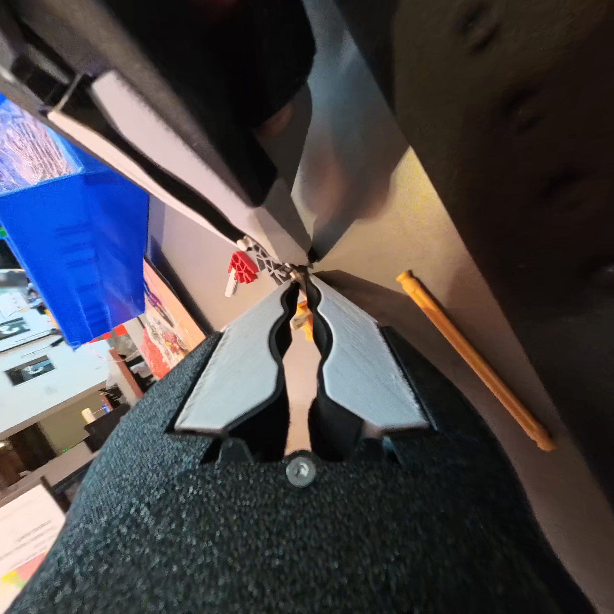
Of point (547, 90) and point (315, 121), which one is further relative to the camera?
point (315, 121)

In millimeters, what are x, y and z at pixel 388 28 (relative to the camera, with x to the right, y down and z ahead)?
(22, -77, 71)

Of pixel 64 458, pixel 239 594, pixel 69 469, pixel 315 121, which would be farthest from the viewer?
pixel 64 458

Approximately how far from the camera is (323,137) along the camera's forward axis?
0.372 ft

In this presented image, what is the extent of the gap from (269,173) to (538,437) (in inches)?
5.36

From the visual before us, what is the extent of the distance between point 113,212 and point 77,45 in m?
0.23

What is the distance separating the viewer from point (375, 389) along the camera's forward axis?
7.2 centimetres

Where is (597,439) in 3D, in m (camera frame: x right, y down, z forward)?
(0.088, 0.040, 0.078)

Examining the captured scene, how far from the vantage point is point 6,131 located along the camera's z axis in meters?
0.25

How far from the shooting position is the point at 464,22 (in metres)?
0.06

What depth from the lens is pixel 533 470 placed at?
0.11 metres

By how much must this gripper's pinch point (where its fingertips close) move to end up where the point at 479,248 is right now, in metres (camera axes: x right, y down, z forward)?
(0.052, -0.002, -0.073)

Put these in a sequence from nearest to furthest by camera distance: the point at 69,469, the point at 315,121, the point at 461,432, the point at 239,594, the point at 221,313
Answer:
the point at 239,594 < the point at 461,432 < the point at 315,121 < the point at 221,313 < the point at 69,469

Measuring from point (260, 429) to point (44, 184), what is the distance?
0.23 m

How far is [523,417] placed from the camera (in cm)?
10.0

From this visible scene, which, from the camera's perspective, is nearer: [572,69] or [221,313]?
[572,69]

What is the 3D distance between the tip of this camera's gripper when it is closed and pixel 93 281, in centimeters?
27.1

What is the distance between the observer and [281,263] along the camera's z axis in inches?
5.41

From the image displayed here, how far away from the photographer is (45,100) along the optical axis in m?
0.07

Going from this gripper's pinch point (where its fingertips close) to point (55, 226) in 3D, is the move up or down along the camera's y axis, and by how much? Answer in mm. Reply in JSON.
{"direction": "up", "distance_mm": 48}

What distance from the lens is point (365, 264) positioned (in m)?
0.12

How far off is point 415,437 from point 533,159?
0.238 feet

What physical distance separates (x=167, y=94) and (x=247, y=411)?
7.0 cm

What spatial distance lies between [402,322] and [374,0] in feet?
0.36

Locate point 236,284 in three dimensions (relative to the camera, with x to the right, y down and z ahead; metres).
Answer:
(-0.057, -0.018, 0.208)

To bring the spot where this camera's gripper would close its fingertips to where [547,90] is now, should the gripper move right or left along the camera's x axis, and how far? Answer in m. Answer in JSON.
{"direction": "right", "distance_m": 0.053}

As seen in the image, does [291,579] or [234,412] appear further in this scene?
[234,412]
